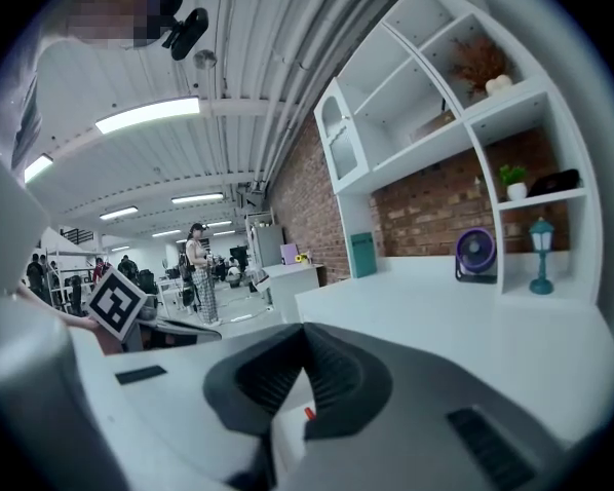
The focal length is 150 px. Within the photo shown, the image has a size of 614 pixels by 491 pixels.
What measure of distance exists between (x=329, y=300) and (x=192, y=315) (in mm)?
3197

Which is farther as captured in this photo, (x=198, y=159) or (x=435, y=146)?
(x=198, y=159)

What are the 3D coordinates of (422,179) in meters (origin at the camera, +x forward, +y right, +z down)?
(0.665, 0.604, -0.346)

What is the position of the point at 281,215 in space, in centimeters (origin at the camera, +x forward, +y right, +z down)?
(302.0, -50.0, -60.3)

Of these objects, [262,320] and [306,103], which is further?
[262,320]

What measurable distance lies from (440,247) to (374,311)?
1.796ft

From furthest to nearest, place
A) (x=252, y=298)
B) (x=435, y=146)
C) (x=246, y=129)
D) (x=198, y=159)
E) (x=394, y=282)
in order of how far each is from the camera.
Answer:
(x=252, y=298) > (x=198, y=159) > (x=246, y=129) > (x=394, y=282) > (x=435, y=146)

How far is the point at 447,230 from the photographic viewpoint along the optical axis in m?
0.601

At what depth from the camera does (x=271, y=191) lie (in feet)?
11.379

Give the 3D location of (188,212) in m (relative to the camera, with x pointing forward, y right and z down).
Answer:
(3.828, -3.470, -0.980)

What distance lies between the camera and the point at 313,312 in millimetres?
543

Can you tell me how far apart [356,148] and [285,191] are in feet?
6.872

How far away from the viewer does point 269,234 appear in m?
2.865

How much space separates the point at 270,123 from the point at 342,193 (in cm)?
149.2

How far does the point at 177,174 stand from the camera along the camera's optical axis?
2401 mm

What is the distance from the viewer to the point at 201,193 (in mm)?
3241

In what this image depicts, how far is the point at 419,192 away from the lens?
2.296 feet

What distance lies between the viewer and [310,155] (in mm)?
1650

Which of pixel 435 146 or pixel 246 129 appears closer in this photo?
pixel 435 146

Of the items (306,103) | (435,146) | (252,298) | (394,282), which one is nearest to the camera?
(435,146)

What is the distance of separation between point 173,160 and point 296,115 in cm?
230.3

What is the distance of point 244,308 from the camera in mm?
2655

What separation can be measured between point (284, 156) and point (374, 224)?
2097 millimetres
